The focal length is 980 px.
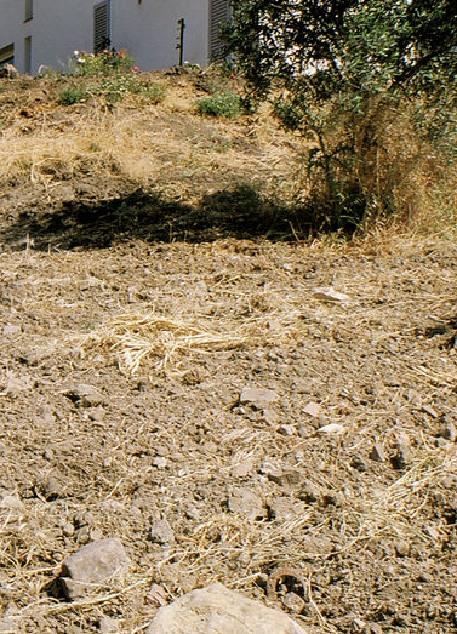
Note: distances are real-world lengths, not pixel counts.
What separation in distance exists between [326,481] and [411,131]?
3584 mm

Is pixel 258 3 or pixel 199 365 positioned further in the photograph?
pixel 258 3

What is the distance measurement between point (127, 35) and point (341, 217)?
1065cm

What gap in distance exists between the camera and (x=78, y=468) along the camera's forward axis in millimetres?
3770

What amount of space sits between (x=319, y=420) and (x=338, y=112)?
3.12 metres

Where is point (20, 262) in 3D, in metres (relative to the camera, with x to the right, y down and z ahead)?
(-1.29, -0.35, 6.27)

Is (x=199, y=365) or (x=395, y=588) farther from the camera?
(x=199, y=365)

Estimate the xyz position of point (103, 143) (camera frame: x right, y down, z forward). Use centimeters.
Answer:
(-107, -149, 846)

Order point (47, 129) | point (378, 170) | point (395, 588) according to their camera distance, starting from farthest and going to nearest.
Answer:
point (47, 129) → point (378, 170) → point (395, 588)

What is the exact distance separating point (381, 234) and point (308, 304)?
1203 millimetres

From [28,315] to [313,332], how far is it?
1571mm

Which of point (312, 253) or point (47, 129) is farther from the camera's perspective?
point (47, 129)

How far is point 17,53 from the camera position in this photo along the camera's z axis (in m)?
20.7

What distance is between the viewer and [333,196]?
651cm

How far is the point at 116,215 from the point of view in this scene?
7148mm

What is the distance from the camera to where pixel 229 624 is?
2423 mm

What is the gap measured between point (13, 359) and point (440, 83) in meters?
3.52

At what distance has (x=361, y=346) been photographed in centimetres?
462

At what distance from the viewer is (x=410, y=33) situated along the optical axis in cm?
636

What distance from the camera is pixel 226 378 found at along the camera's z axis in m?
4.38

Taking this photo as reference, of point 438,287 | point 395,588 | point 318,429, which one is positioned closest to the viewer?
point 395,588

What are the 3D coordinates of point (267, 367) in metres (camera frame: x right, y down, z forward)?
(0.18, 0.22, 4.45)

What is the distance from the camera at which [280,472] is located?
3.64m
